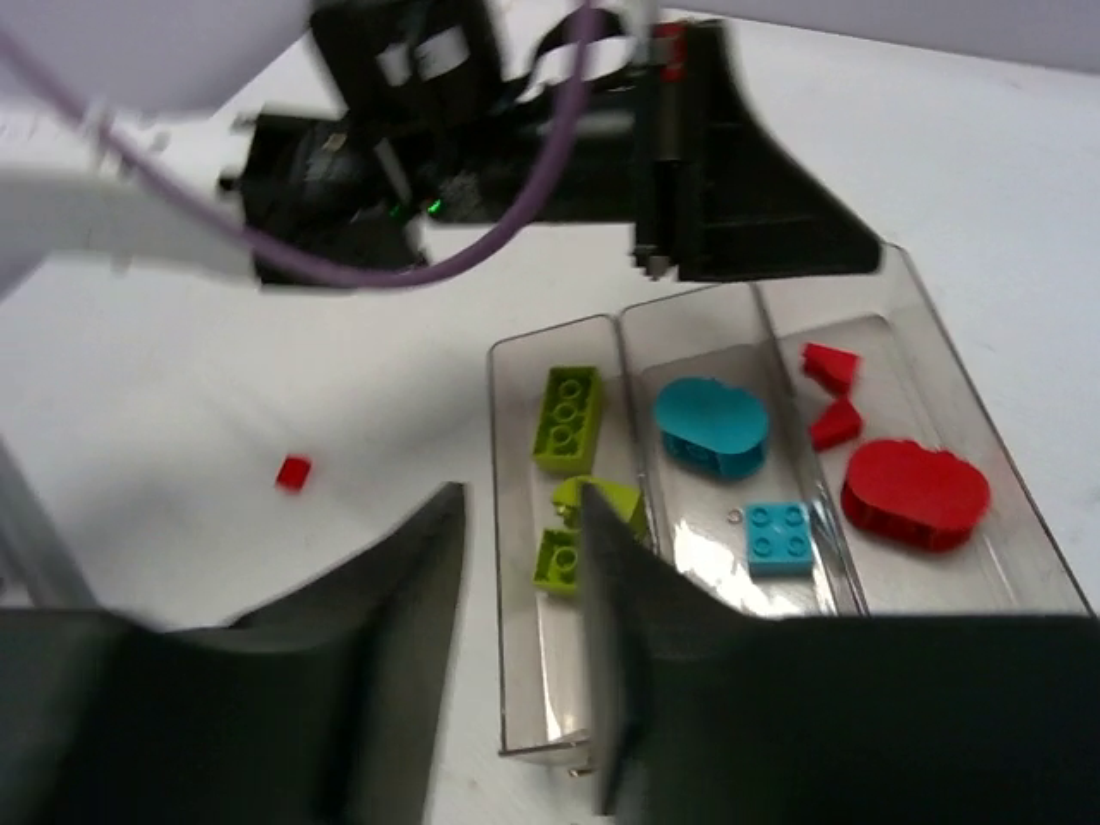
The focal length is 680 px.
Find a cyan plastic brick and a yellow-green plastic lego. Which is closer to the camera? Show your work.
Cyan plastic brick: at (777, 528), depth ≈ 33.8 cm
Yellow-green plastic lego: at (568, 433), depth ≈ 40.5 cm
Comparison: 33.8 < 40.5
Answer: cyan plastic brick
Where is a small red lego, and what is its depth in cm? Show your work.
Location: (834, 368)
Edge pixels: (803, 363), (855, 376)
Span in pixels = √((855 - 803)² + (376 - 363)²) = 54 px
Real span ≈ 2.9 cm
Distance = focal length · real span / span in pixels = 680 · 2.9 / 54 = 36.5 cm
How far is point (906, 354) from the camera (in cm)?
38.5
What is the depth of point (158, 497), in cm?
51.1
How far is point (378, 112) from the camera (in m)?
0.272
